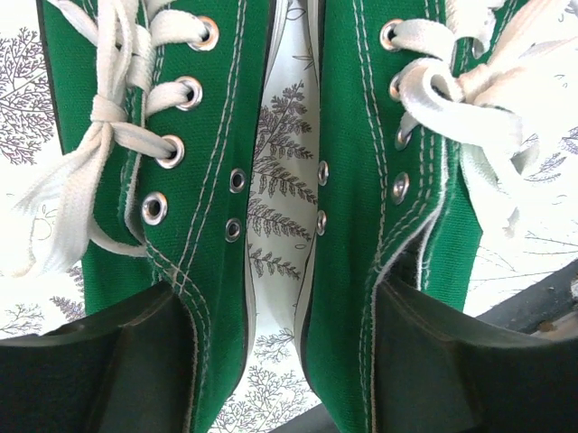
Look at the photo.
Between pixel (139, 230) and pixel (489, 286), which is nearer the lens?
pixel (139, 230)

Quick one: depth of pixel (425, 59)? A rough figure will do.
around 96 mm

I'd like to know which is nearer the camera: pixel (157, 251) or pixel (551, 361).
pixel (551, 361)

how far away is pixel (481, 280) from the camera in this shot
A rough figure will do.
around 174 mm

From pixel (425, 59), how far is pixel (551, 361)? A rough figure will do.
around 81 mm

